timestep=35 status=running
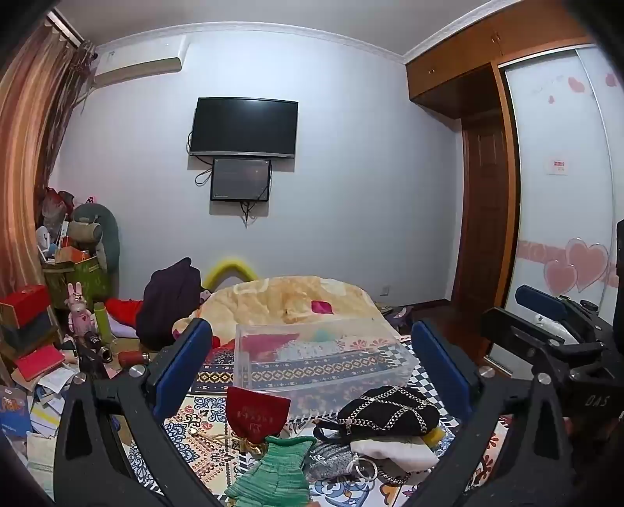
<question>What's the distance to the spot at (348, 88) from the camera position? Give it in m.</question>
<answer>1.617 metres or so.</answer>
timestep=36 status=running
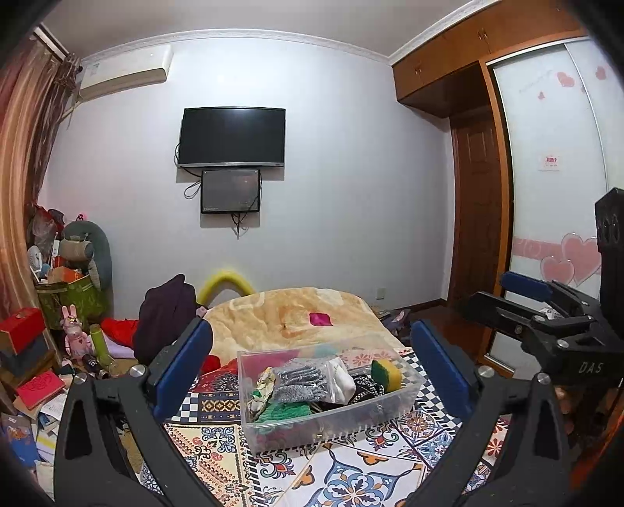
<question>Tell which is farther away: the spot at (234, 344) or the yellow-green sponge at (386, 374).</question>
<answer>The spot at (234, 344) is farther.</answer>
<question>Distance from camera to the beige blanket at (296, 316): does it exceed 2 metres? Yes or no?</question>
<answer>No</answer>
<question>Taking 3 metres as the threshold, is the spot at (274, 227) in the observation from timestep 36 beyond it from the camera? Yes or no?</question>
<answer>No</answer>
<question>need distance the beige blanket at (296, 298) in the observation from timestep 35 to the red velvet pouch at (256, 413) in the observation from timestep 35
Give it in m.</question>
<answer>Somewhere around 0.700 metres.</answer>
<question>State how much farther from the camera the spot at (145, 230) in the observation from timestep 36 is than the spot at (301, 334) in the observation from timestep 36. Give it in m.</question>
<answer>I'd say 0.582 metres.</answer>
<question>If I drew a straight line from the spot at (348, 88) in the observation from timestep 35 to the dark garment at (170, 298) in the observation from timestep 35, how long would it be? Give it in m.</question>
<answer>It's about 1.920 metres.</answer>
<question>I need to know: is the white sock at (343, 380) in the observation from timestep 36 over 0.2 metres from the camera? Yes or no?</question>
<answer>Yes</answer>
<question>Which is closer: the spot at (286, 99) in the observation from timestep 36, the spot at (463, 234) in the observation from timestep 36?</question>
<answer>Closer: the spot at (286, 99) in the observation from timestep 36</answer>
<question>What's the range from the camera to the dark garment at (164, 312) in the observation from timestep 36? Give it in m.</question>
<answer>Approximately 0.777 metres.</answer>
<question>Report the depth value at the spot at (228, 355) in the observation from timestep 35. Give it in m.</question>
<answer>Somewhere near 0.485 metres.</answer>
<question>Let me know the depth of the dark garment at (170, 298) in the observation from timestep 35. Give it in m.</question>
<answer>Its depth is about 0.795 metres.</answer>
